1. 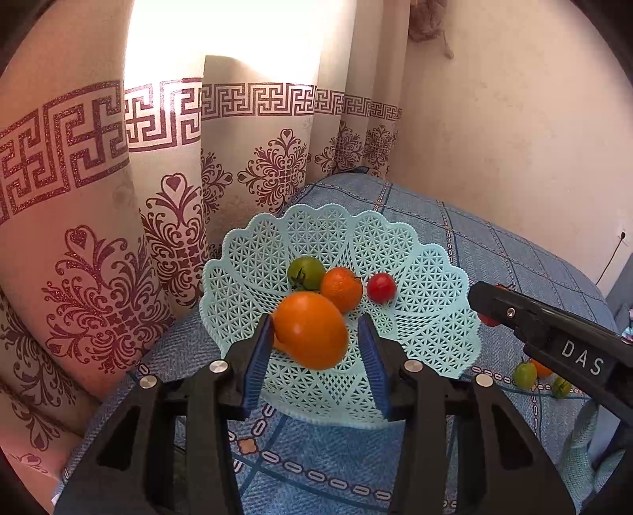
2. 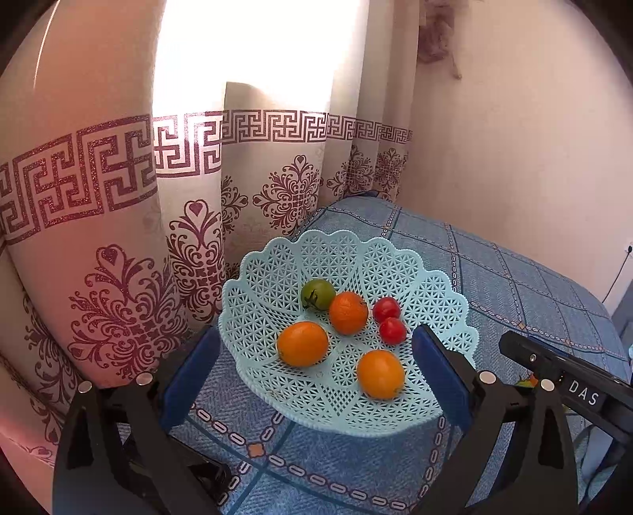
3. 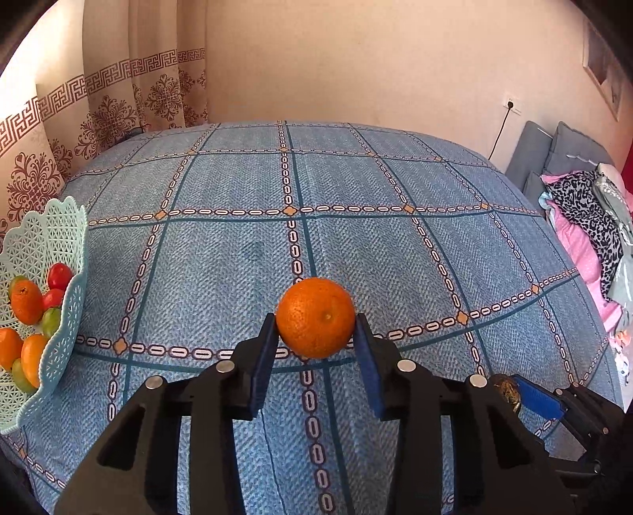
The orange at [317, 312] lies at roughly 4 inches from the camera.
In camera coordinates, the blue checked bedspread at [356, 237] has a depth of 8 inches.
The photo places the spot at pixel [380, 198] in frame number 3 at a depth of 10 inches.
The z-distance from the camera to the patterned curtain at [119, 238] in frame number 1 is 4 inches.
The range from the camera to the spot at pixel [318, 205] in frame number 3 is 9 inches.
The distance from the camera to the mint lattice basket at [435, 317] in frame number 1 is 8 inches.
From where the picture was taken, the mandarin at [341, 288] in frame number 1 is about 8 inches away.
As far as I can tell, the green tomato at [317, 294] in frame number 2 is 9 inches from the camera.
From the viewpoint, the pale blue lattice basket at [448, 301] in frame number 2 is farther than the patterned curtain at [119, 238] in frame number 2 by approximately 4 inches.
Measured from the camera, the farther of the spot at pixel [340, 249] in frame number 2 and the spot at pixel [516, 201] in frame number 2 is the spot at pixel [516, 201] in frame number 2.
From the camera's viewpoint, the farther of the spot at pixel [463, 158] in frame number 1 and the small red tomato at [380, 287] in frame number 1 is the spot at pixel [463, 158] in frame number 1.
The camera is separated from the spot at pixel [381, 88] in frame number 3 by 33 inches.
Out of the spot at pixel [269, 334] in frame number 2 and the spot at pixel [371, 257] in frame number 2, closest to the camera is the spot at pixel [269, 334] in frame number 2.
